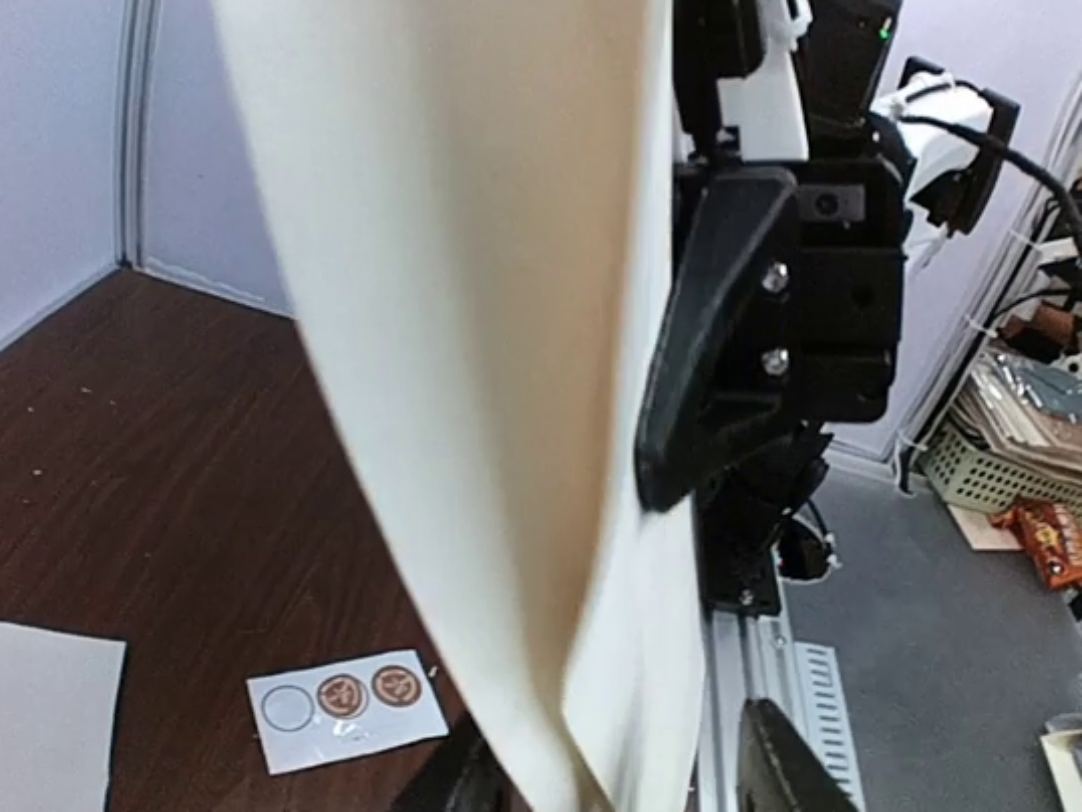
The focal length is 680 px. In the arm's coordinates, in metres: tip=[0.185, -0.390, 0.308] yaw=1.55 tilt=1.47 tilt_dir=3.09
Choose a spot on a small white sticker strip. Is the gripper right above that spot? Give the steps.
Small white sticker strip: pixel (365, 706)
Where the gripper would land: (621, 736)
Error right in the image ≈ -0.078 m
Error up in the image ≈ 0.158 m
Image right, in the arm's axes = (cos(yaw), sin(yaw)) = (cos(1.55), sin(1.55)) = (0.021, 1.000)
Image up, in the arm's axes = (-sin(yaw), cos(yaw)) = (-1.000, 0.021)
Move = error right × image right + error up × image up = -0.078 × (0.021, 1.000) + 0.158 × (-1.000, 0.021) = (-0.160, -0.075) m
Target = tip + move = (0.185, -0.390) + (-0.160, -0.075) = (0.025, -0.465) m
Length of the move = √((-0.160)² + (-0.075)²) = 0.177 m
Lined up (within 0.02 m)? 0.177 ≥ 0.02, so no
